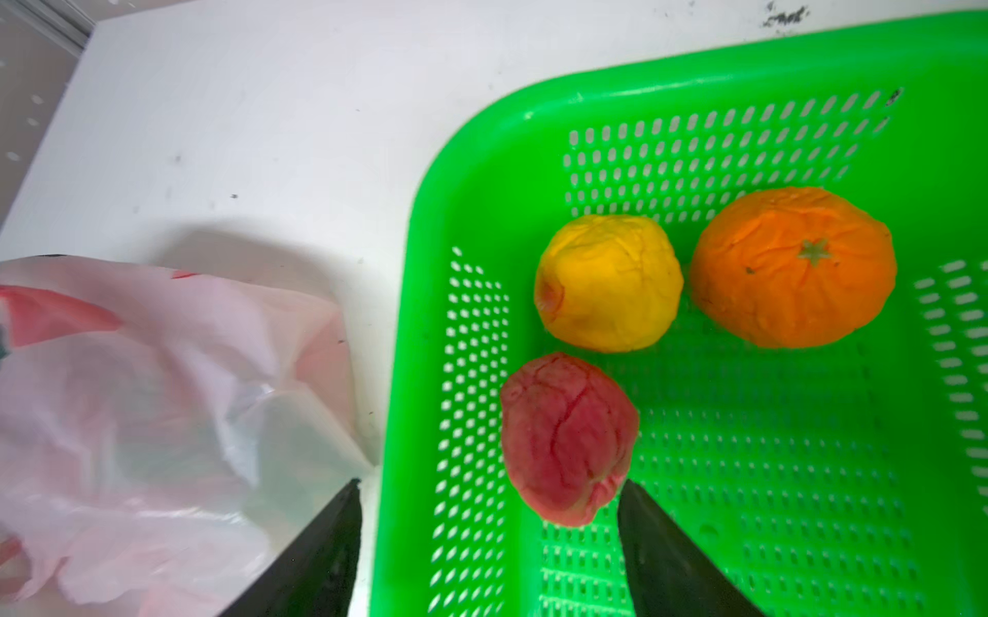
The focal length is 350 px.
### Is the bright green plastic tray at <695, 69> located within 5 centimetres of the gripper's pointing line?
A: No
B: Yes
A

### vertically in the picture, does the veined rosy red ball go down or up to reach the bright green plastic tray at <695, 69>?
A: up
B: down
A

### In the wrist camera image, which vertical direction is the wrinkled yellow citrus from the bright green plastic tray at <695, 69>? Pick down or up.
A: up
B: down
B

### which way from the jaws is the veined rosy red ball in the image, right or left?
A: right
B: left
A

### To back the gripper away from the wrinkled yellow citrus along the image's horizontal axis, should it move left or right?
A: left
B: right
A

